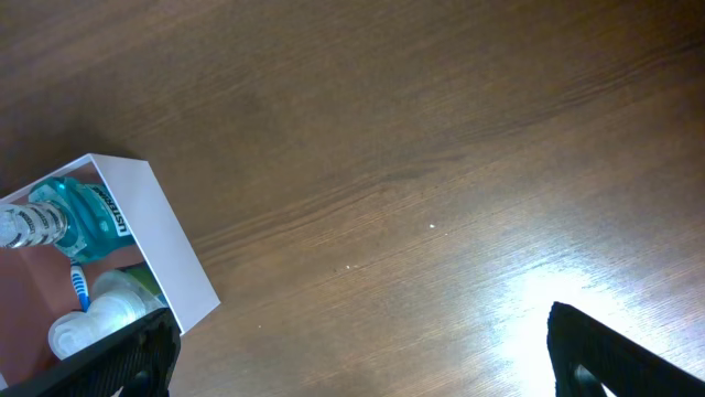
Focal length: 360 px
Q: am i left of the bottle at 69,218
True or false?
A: False.
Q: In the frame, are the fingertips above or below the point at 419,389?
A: Above.
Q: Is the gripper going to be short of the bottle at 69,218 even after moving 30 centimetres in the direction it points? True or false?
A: False.
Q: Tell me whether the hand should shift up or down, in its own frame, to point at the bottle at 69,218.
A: Down.
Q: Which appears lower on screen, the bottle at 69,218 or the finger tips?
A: The finger tips.
